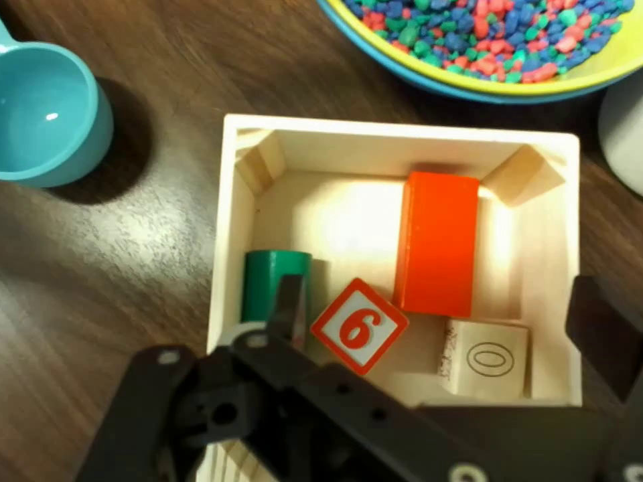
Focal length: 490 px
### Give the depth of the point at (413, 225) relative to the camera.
~8.1 inches

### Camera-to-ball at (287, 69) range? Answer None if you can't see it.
None

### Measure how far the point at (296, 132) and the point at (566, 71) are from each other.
~4.6 inches

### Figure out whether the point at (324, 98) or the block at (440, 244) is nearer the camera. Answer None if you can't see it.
the block at (440, 244)

